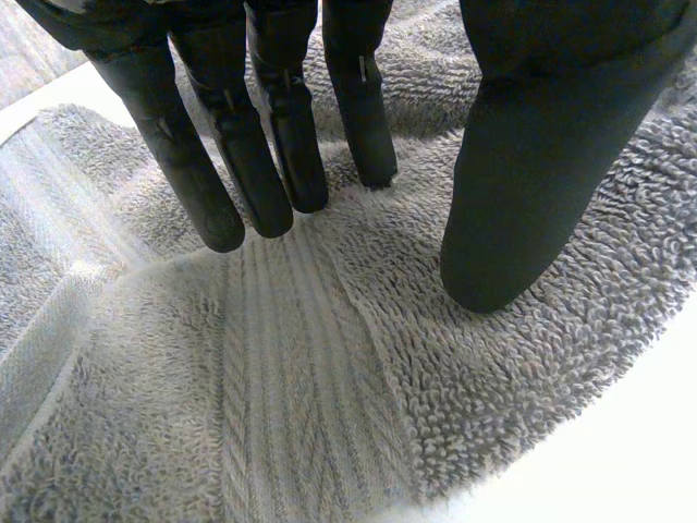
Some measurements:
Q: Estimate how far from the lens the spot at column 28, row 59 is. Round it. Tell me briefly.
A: Somewhere near 51 cm.
